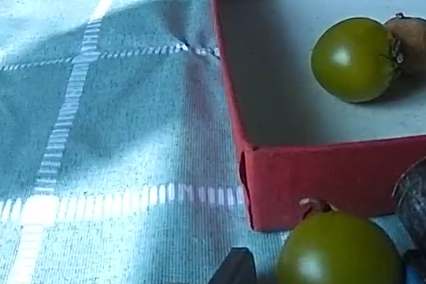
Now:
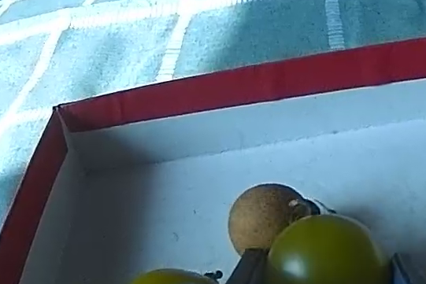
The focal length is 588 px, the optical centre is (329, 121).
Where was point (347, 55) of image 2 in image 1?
out of view
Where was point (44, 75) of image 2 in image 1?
out of view
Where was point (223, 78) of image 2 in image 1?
out of view
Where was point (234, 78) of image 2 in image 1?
out of view
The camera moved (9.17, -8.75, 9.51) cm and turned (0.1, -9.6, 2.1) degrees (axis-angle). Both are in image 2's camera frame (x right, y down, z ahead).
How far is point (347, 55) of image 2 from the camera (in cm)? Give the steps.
Same point in image 1: out of view, so can't triangulate
Depth: about 22.7 cm
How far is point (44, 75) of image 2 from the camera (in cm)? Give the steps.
Same point in image 1: out of view, so can't triangulate
Depth: about 31.1 cm
